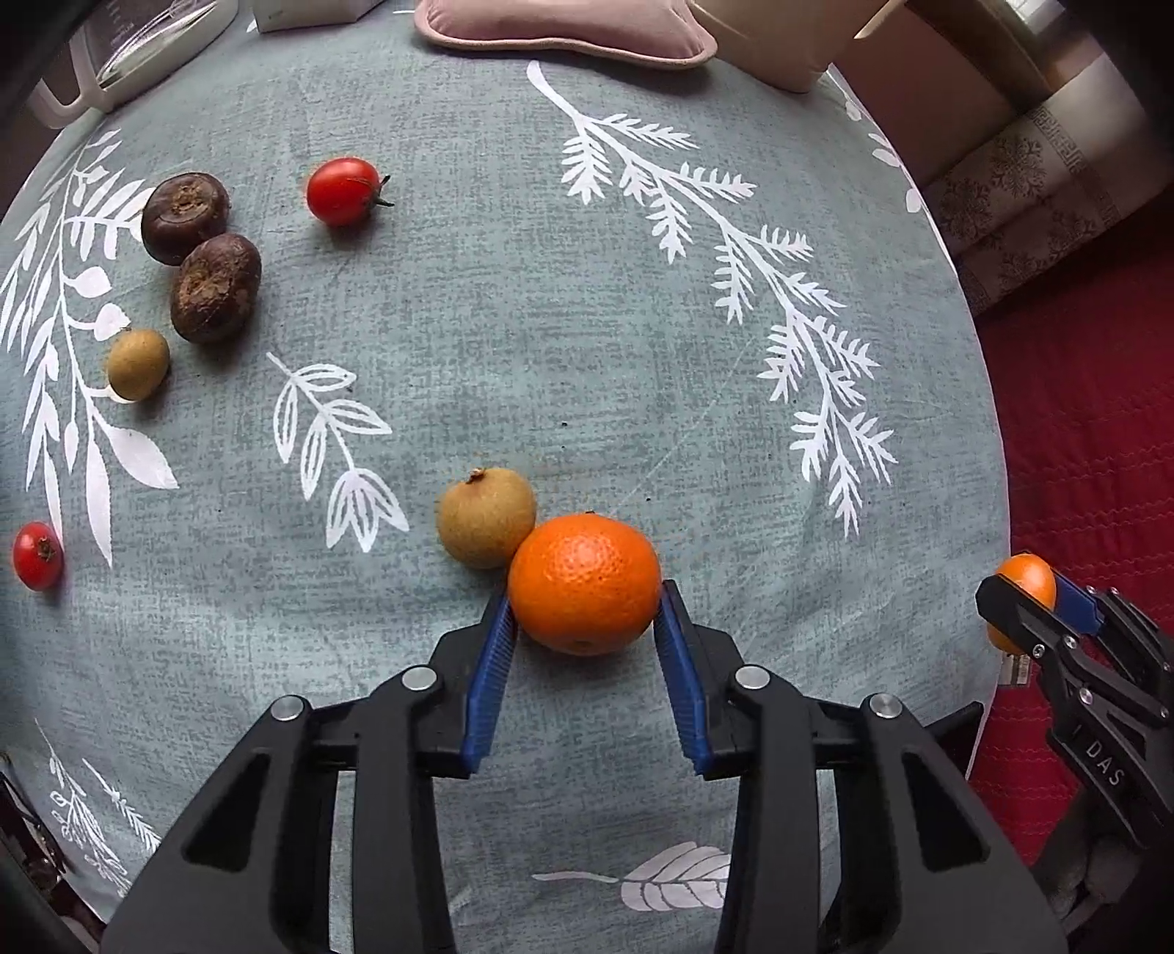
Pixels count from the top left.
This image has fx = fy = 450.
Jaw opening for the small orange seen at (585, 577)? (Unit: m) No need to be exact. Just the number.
0.04

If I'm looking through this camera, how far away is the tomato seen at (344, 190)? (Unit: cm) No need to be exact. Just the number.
12

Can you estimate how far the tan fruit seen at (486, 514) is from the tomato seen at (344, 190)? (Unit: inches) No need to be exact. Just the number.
5

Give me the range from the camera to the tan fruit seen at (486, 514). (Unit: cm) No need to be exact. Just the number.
12

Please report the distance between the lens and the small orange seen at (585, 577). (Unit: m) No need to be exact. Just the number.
0.10

